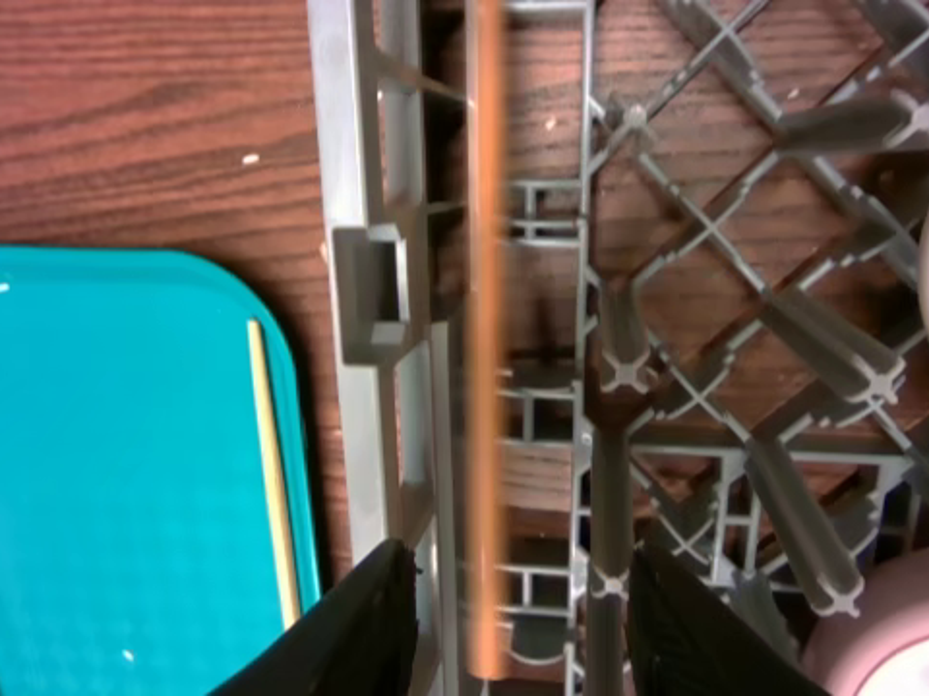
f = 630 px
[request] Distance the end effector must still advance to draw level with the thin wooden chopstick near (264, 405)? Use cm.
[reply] around 14.2 cm
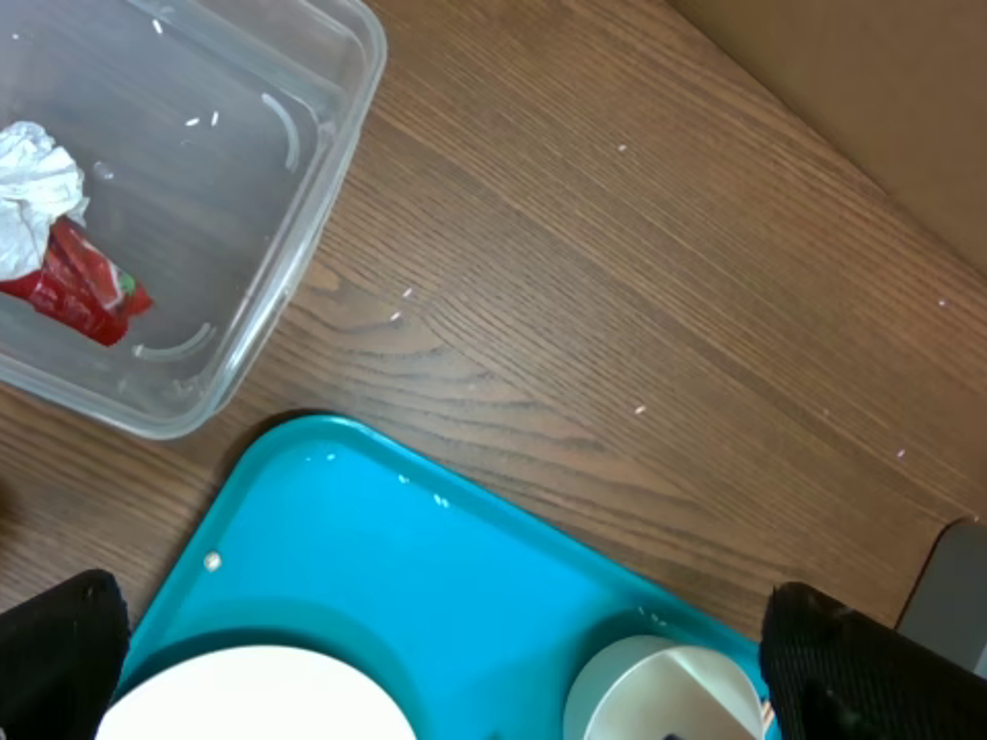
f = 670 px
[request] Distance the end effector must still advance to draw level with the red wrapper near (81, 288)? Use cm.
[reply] around 21.1 cm
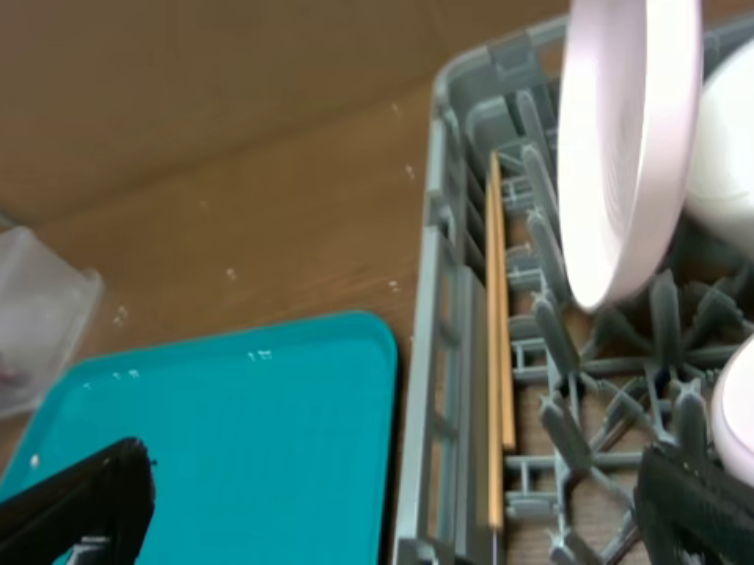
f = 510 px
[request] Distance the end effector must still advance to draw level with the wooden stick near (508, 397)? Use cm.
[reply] around 16.8 cm
